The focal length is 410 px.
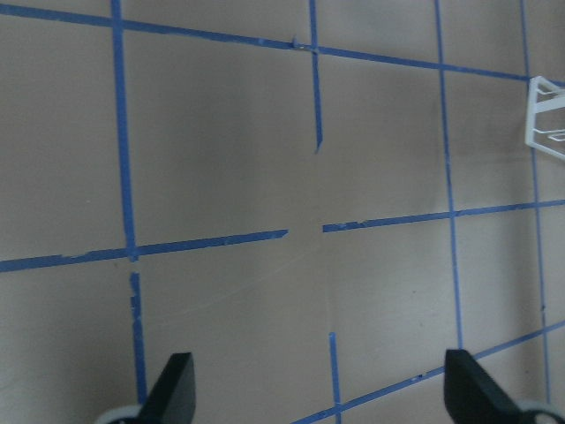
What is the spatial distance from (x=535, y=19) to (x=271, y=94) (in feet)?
2.052

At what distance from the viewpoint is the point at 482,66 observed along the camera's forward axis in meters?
0.712

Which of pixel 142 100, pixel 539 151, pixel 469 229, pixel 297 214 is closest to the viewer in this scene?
pixel 142 100

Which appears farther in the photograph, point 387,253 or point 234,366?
point 387,253

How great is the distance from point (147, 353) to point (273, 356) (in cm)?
14.9

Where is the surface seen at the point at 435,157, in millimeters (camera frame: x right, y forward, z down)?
(236, 646, -85)

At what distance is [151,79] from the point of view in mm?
441

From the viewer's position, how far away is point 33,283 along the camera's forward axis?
38.2 centimetres

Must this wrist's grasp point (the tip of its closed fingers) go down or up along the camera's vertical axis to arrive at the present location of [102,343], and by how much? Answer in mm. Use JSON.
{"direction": "down", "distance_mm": 74}

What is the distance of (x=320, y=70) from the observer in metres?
0.546

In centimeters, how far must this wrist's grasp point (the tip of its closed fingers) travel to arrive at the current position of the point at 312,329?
37.8

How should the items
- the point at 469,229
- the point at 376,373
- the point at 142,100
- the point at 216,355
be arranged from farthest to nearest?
the point at 469,229
the point at 376,373
the point at 216,355
the point at 142,100

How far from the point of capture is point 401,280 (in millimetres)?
602

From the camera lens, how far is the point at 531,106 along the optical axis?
763mm

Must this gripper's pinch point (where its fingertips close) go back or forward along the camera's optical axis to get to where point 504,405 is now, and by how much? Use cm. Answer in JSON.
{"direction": "back", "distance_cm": 5.0}

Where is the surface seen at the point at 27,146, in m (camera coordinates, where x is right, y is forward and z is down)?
(-0.244, 0.384, -0.062)

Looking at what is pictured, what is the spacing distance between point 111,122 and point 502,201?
64.5 cm

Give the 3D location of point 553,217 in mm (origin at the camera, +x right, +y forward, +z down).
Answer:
(523, 799, 12)

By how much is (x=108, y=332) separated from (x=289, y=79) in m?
0.361

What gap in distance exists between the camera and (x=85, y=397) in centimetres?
39.9

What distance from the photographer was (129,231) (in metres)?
0.425

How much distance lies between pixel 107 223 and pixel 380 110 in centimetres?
39.8

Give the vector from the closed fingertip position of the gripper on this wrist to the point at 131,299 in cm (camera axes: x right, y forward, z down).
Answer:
(-17.3, 26.3, 3.2)

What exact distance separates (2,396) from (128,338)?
11.5 cm

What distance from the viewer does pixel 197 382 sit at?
453mm

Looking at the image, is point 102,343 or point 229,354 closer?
point 102,343
